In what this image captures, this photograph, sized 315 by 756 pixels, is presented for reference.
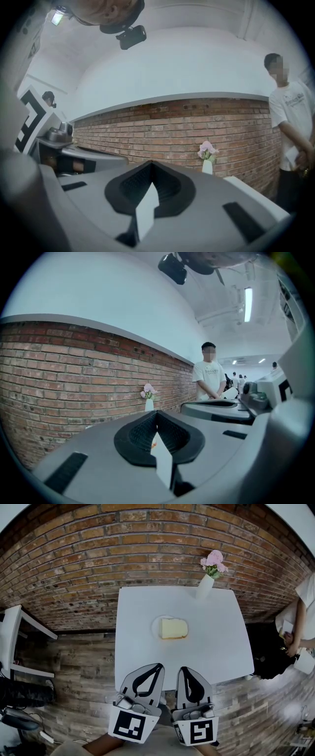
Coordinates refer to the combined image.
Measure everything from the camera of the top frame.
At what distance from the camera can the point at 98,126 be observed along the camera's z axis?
869 millimetres

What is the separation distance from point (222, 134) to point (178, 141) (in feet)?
1.250

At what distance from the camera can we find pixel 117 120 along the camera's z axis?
784 mm

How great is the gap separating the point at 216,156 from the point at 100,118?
4.458 feet

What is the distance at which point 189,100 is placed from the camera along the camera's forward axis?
605mm

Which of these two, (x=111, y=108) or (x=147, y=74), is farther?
(x=111, y=108)

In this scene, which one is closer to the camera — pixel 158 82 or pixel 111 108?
pixel 158 82

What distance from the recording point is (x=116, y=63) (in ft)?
2.530

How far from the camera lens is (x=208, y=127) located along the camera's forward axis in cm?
52.7

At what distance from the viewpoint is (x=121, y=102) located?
0.626 metres

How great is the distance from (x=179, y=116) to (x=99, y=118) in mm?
1039

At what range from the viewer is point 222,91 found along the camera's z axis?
16.24 inches

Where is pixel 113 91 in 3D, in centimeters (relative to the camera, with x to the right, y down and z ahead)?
(-44.3, -35.0, 68.0)

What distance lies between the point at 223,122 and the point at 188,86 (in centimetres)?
41.6

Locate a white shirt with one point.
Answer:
[291, 121]

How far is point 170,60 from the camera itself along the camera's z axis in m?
0.580

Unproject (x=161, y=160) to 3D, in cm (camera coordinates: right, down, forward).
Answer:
(4.5, 29.5, 58.1)

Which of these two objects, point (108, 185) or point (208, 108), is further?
point (208, 108)
